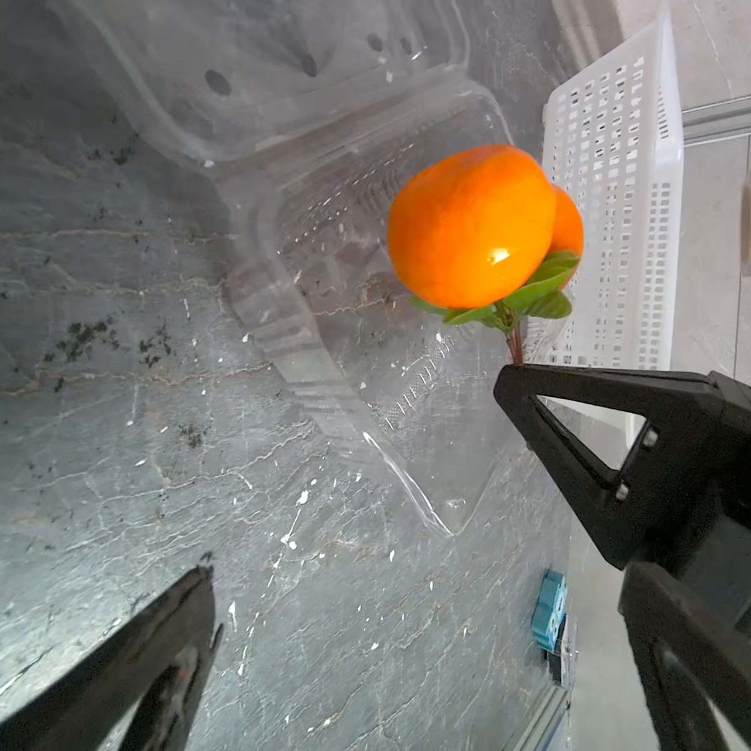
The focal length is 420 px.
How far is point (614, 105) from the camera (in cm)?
34.5
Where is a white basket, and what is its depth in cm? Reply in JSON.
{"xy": [611, 116], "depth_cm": 34.8}
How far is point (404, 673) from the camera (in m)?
0.273
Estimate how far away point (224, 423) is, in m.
0.162
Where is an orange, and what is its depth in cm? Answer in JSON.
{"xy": [473, 212], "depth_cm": 14.1}
